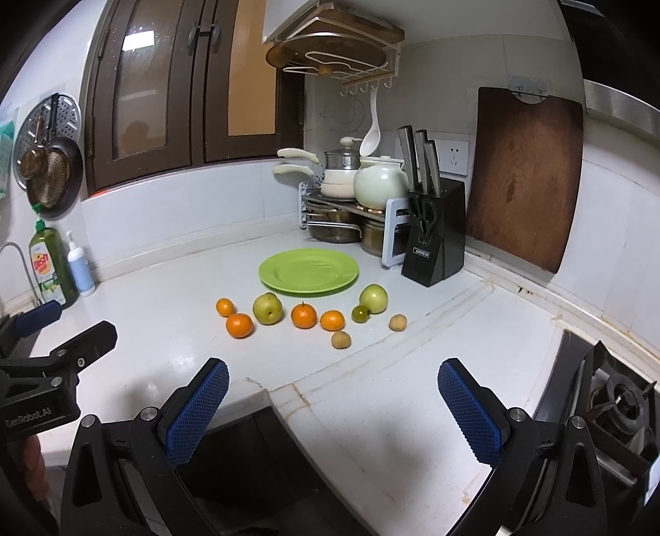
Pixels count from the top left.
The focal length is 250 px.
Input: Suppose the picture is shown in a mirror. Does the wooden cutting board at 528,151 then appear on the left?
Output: yes
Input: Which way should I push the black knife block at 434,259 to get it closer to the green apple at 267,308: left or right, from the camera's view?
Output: left
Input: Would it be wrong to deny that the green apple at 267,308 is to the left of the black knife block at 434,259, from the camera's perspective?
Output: yes
